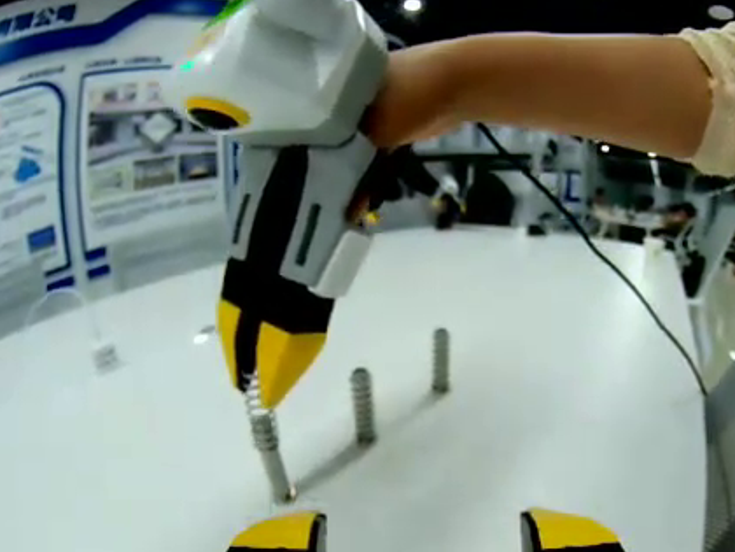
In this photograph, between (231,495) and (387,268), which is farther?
(387,268)

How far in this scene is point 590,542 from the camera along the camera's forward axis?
63mm

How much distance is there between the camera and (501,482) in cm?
19.7

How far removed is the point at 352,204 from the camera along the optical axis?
0.15 metres

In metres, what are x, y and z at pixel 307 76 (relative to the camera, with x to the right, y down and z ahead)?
(-0.022, -0.069, 0.114)

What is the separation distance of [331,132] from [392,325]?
0.38 m

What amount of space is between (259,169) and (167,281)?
93.1 centimetres

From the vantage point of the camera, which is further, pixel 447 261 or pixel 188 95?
pixel 447 261

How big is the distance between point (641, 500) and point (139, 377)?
502 millimetres

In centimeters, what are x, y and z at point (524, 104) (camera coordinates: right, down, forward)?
(7.6, -9.3, 16.6)

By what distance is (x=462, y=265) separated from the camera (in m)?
0.86

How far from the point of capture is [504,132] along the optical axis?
2.36 metres

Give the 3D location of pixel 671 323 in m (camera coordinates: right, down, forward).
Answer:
(0.485, 0.055, 0.448)

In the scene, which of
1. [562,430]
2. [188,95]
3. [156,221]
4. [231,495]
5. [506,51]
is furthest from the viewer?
[156,221]

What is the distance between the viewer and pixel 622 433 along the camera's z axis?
0.22 meters

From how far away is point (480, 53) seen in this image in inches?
6.11

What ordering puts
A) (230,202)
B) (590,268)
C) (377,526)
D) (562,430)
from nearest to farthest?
(377,526)
(562,430)
(590,268)
(230,202)

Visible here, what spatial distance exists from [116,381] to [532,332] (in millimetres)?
532

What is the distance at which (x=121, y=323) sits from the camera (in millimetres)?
595

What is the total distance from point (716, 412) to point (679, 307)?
0.40m

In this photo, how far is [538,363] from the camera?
1.168ft

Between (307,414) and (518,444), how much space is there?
17.4 centimetres

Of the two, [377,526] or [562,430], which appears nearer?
[377,526]
